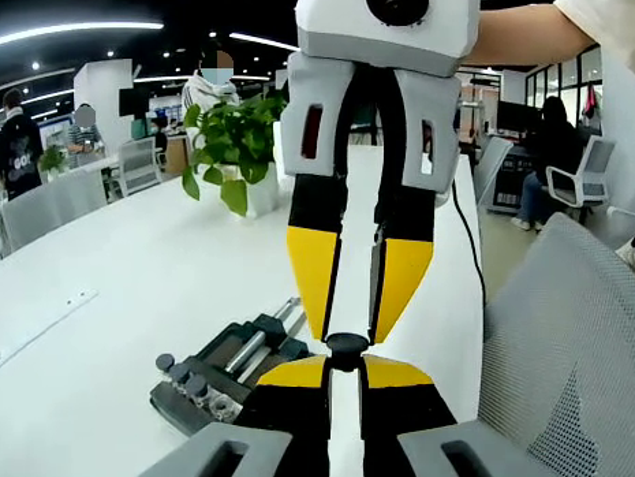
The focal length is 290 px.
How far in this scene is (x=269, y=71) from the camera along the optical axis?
5371mm

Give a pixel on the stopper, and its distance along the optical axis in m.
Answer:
(344, 345), 0.116 m

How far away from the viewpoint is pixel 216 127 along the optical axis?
0.60 metres

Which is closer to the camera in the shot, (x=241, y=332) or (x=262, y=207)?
(x=241, y=332)

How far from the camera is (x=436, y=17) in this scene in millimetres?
78

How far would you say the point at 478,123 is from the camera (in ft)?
13.70

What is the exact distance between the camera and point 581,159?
1337 millimetres

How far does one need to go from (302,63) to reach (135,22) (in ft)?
16.65

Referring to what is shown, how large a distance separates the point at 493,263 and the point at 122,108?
4515 mm

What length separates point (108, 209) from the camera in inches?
33.87

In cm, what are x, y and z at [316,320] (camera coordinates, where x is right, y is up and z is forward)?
(-0.1, -3.4, 11.5)

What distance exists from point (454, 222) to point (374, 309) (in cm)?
56.8

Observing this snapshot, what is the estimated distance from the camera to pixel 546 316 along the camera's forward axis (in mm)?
217

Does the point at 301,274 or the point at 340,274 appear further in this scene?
the point at 340,274

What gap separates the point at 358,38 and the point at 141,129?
434.4cm

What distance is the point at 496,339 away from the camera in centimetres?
28.0

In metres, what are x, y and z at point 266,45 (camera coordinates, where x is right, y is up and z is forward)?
(-1.151, 4.055, 5.051)

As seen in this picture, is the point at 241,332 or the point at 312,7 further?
the point at 241,332
